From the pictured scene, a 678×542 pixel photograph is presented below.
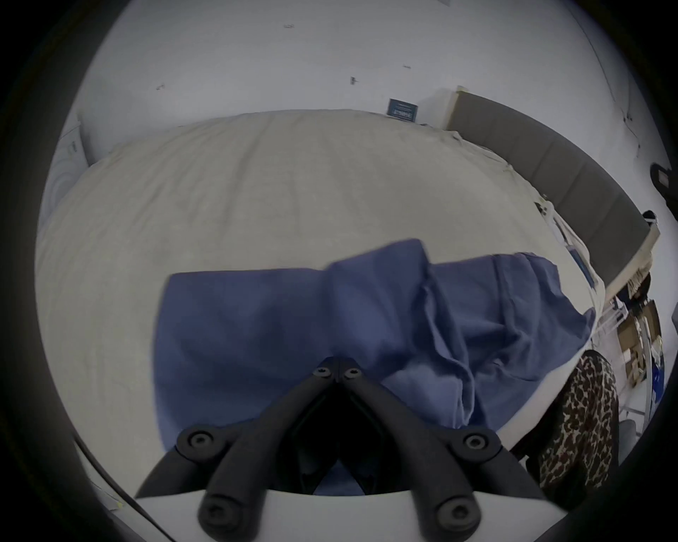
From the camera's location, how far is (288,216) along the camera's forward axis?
0.652 ft

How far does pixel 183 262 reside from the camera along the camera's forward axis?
0.477 ft

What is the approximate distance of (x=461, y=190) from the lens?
32.2cm

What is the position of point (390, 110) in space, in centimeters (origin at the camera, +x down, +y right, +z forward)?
(-87.7, 27.6, 83.5)

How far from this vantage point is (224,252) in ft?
0.523

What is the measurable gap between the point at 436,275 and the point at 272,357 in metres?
0.143

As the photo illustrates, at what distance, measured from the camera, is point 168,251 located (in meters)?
0.148

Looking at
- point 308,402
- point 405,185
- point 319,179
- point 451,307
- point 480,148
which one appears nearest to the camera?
point 308,402

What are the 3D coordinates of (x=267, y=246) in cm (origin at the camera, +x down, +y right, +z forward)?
(-2.2, -6.4, 17.1)

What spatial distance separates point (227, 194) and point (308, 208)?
106 mm

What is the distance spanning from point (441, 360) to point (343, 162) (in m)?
0.309

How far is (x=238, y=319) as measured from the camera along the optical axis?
0.123 meters

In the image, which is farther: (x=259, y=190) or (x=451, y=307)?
(x=259, y=190)

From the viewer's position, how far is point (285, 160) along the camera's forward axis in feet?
0.915

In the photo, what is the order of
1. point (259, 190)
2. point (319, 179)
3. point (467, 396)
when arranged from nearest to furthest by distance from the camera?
point (467, 396)
point (259, 190)
point (319, 179)

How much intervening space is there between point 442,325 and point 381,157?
33.7 centimetres

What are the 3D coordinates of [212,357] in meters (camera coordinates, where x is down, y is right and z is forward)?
(0.056, -0.084, 0.106)

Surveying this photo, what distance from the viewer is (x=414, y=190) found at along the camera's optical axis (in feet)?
0.922

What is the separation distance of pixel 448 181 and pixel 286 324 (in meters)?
0.392

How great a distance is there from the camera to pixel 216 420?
0.084 meters

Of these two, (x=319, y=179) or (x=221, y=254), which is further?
(x=319, y=179)

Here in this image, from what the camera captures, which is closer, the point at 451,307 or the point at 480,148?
the point at 451,307

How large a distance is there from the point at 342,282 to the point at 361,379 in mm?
74
